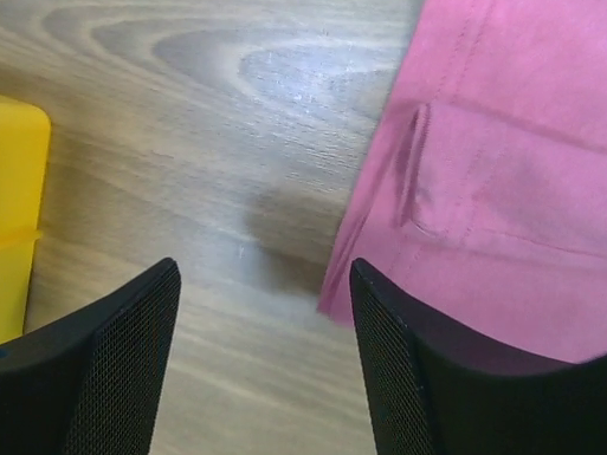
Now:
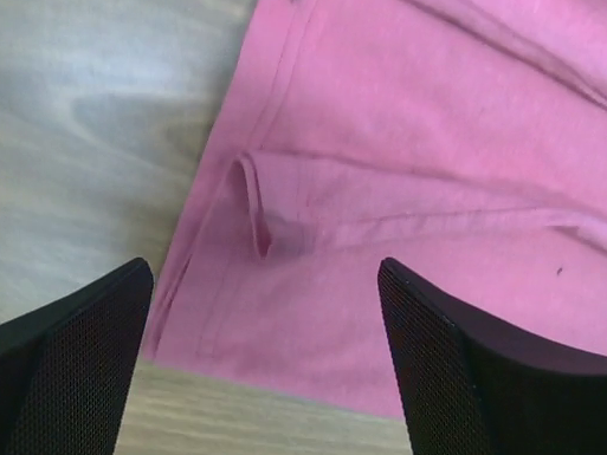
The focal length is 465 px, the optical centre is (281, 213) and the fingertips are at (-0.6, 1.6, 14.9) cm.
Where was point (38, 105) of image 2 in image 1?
[209, 66]
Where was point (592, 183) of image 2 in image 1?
out of view
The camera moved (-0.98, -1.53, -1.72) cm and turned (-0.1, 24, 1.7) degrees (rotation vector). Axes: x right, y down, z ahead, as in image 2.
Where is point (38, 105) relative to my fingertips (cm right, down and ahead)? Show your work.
Match in image 1: (209, 66)
Lens distortion: small
With the camera's turn undone = (209, 66) rotated by (0.1, -24, -1.7) degrees = (-24, 45)
Shift in x = -24 - 38 = -62 px
Pixels from centre = -24 - 281 = -305 px
Depth = (focal length * move right - pixels from centre * move ahead) / shift = (465 * (-0.98) - (-305) * (-1.72)) / (-62) = (-455.7 - 524.6) / (-62) = -980.3 / (-62) = 15.8 cm
Right of the camera = (x - centre x) * depth / focal length = (38 - 281) * 15.8 / 465 = -8.3 cm
Down from the camera = (y - centre y) * depth / focal length = (105 - 213) * 15.8 / 465 = -3.7 cm
From the fingertips = (right, down, depth) - fingertips = (-8.3, -3.7, 15.8) - (-0.6, 1.6, 14.9) = (-7.7, -5.3, 0.9) cm
Would the fingertips close on that exact spot? no
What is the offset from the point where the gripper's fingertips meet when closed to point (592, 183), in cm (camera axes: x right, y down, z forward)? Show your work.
Match in image 1: out of view, so can't triangulate
Depth ~ 20.9 cm
Right of the camera ~ 14.2 cm
Down from the camera ~ -1.4 cm
From the fingertips = (right, down, depth) - fingertips = (14.2, -1.4, 20.9) - (-0.6, 1.6, 14.9) = (14.8, -3.0, 6.0) cm
Would the fingertips close on that exact spot? no
